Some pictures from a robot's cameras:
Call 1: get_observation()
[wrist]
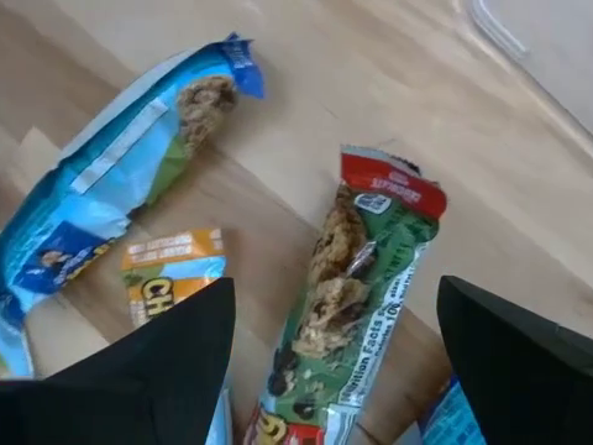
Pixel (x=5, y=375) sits 152 mm from the camera.
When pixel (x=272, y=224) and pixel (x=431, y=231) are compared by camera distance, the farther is pixel (x=272, y=224).
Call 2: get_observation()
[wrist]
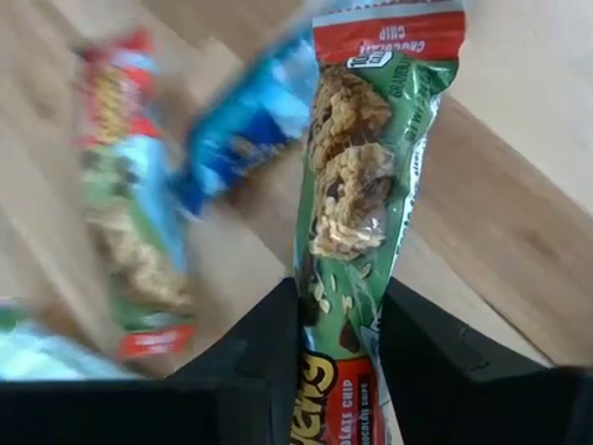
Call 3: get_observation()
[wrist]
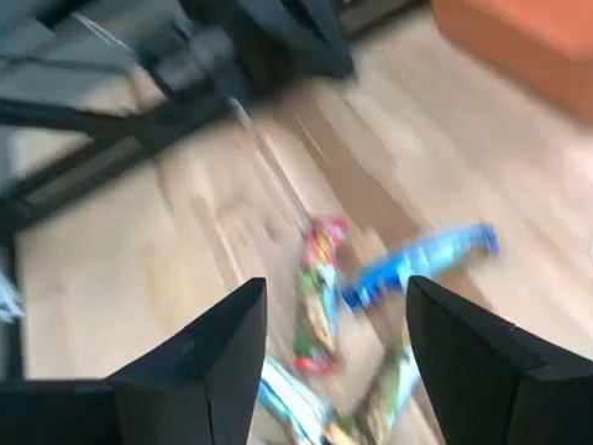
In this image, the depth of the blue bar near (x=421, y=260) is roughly 313 mm.
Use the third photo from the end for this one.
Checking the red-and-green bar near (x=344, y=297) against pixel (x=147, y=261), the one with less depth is the red-and-green bar near (x=344, y=297).
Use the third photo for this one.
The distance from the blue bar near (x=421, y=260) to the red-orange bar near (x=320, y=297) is 85 mm.
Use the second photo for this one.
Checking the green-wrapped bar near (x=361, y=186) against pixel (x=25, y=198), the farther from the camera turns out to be pixel (x=25, y=198).
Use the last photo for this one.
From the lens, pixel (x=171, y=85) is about 261 mm away.
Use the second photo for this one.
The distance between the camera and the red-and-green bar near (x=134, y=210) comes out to 153 mm.
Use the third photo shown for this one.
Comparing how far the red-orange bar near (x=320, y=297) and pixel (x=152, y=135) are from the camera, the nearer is the red-orange bar near (x=320, y=297).
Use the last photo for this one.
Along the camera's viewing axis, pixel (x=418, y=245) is 318 mm out.
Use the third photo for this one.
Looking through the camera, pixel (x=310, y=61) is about 222 mm away.
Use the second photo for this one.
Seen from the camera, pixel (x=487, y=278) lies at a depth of 136 mm.
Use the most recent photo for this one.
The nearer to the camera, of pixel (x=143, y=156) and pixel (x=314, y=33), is pixel (x=314, y=33).
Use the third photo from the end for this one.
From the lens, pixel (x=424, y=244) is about 117 mm away.
